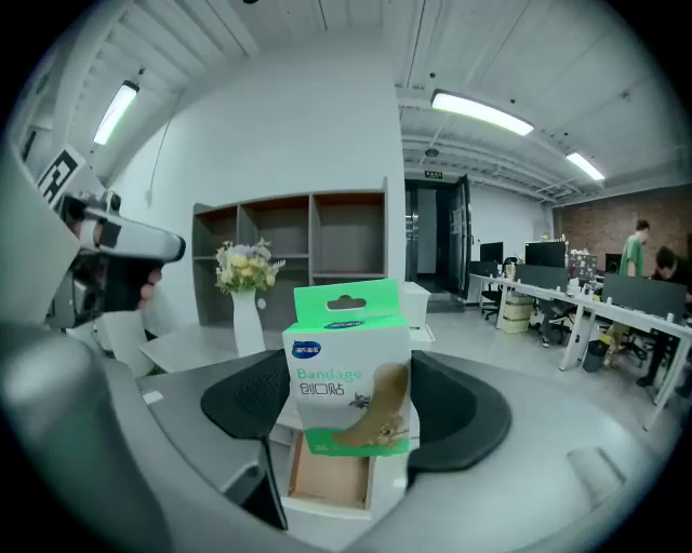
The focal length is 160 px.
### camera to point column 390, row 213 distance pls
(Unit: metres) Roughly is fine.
0.62 metres, roughly.

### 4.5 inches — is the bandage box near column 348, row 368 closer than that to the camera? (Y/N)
Y

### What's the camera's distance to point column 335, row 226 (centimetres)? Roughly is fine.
Estimated at 64 centimetres.

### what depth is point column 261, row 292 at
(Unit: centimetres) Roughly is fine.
About 71 centimetres.

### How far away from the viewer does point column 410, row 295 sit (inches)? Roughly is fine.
That's 41 inches.

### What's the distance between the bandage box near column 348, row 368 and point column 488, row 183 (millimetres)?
About 4270 millimetres, straight-line.

